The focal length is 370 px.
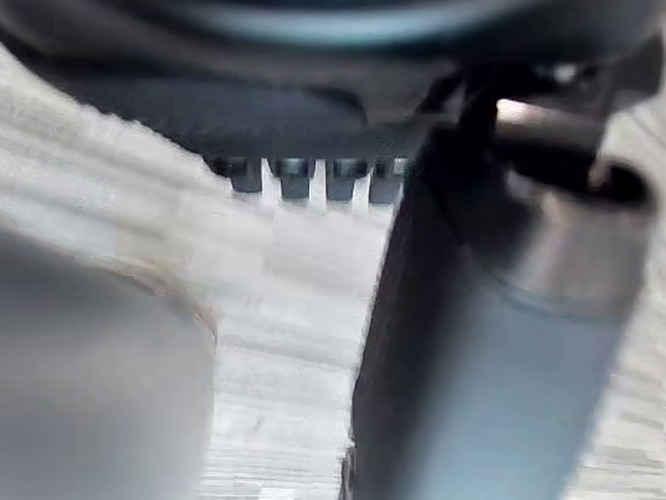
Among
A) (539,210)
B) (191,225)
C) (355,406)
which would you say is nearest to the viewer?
(539,210)

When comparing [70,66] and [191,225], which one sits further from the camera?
[191,225]

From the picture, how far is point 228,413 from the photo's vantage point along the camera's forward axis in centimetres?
57.2

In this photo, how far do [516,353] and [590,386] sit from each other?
0.036 feet

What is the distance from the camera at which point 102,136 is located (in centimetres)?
53.0

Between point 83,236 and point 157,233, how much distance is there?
3.62 inches

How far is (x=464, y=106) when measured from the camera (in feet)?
0.161

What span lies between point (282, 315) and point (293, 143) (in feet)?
1.940

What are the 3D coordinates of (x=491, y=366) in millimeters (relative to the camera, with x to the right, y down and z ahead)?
(20, 15, 47)

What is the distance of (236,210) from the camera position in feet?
2.000

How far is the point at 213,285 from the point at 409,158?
560 millimetres

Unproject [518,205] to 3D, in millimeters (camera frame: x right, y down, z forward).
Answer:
(21, -5, 42)

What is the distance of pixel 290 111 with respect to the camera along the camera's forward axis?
5.3 centimetres

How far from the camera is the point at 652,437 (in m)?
1.182

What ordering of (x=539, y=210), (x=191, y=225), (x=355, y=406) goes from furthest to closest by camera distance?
1. (x=191, y=225)
2. (x=355, y=406)
3. (x=539, y=210)

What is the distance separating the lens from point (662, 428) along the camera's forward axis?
1.220m

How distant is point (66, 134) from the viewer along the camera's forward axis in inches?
20.10

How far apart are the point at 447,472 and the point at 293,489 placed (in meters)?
0.676

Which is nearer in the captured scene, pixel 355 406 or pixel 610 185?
pixel 610 185

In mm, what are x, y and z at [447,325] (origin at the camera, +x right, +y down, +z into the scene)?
(15, 10, 49)

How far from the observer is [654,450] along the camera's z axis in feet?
3.879

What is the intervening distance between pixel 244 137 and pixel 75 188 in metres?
0.569

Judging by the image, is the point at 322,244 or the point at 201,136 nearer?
the point at 201,136
